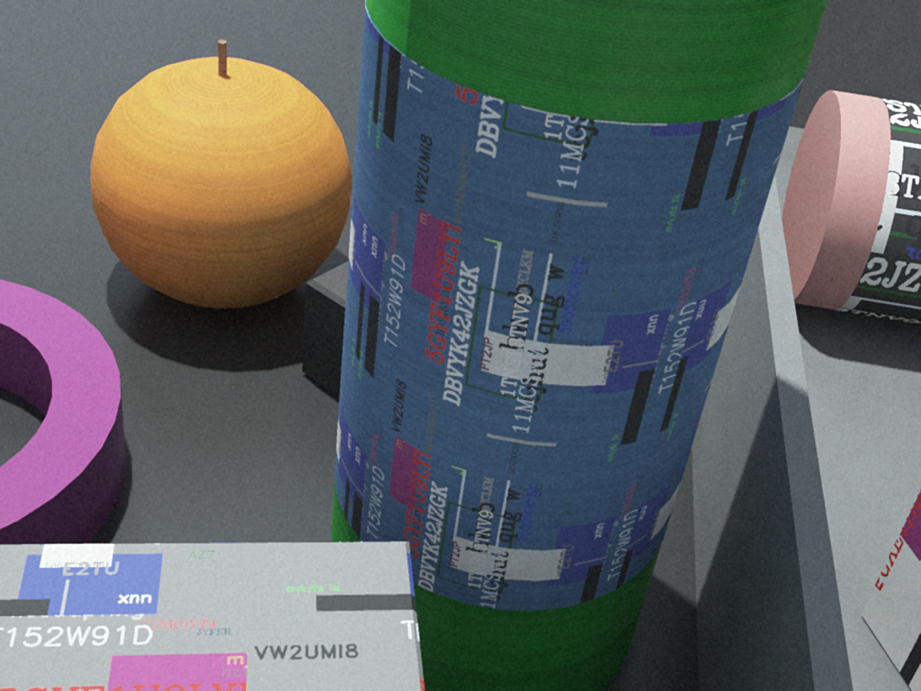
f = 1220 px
Q1. please estimate depth for pixel 661,524
A1. 0.255 m or so.

Q2. Estimate, in the real 3D scene, the distance from pixel 661,524 to pixel 503,615.
A2. 0.038 m

Q3. From the camera, how far is pixel 84,74?
A3. Somewhere near 0.494 m.

Q4. farther from camera: pixel 797,106 or pixel 836,428?
A4. The more distant is pixel 797,106.

